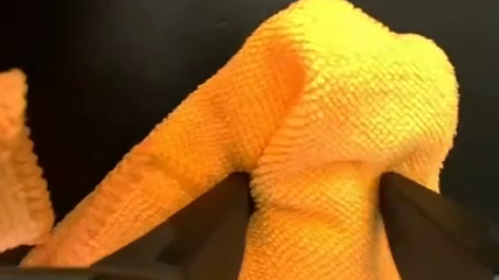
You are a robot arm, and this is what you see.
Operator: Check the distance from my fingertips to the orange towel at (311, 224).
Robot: 1.4 centimeters.
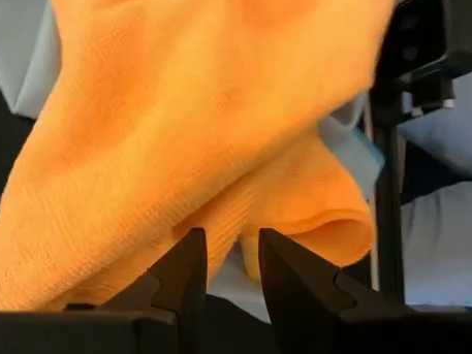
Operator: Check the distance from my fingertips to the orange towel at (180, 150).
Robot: 3.5 centimeters.
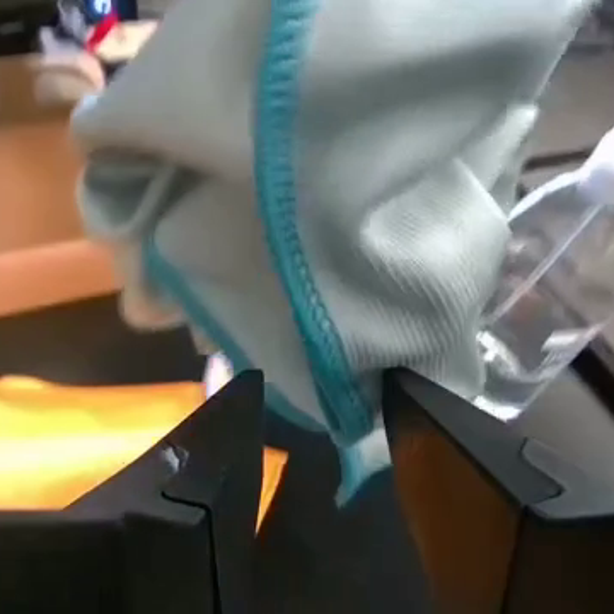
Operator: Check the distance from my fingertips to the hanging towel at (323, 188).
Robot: 4.1 centimeters.
